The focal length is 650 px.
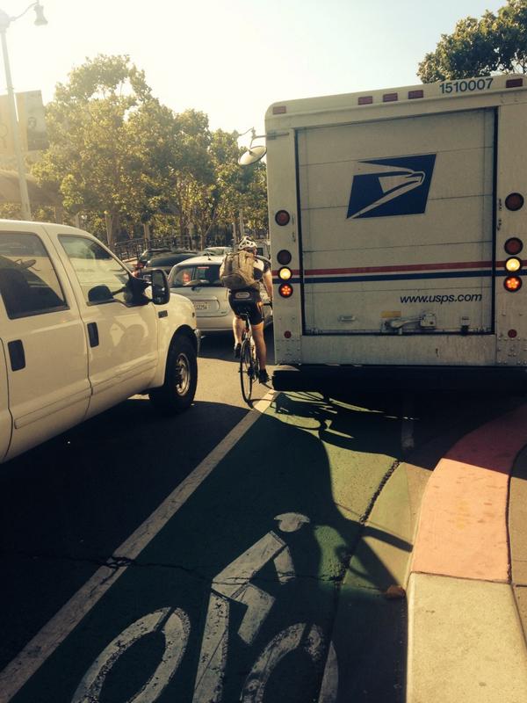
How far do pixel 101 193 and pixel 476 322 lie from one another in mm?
29288

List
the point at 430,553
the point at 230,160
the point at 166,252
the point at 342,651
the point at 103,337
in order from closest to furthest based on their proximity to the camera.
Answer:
the point at 342,651
the point at 430,553
the point at 103,337
the point at 166,252
the point at 230,160

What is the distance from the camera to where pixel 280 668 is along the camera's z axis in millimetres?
3021

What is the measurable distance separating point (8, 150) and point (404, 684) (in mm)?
23418

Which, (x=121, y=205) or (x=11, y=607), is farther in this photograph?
(x=121, y=205)

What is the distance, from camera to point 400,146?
5980 millimetres

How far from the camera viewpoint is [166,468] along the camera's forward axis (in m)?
5.64

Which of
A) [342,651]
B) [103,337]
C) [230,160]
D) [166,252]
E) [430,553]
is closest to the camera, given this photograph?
[342,651]

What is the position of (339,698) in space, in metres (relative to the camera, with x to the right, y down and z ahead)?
(0.33, 1.50, 2.83)

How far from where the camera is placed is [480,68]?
92.2 ft

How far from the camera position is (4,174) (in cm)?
2991

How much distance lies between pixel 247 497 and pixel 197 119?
1658 inches

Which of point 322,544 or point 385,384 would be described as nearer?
point 322,544

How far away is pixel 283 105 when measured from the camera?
6219 mm

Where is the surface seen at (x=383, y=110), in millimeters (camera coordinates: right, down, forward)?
(1086, -2183, 5910)

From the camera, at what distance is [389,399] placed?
7754 millimetres

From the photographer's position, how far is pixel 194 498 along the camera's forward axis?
4961 millimetres

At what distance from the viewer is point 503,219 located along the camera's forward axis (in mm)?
5762

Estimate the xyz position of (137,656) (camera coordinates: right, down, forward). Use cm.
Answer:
(-60, 146, 311)

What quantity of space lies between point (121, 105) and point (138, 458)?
30.4 metres

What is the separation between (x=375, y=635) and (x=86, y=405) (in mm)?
2970

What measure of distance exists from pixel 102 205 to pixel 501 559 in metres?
31.7
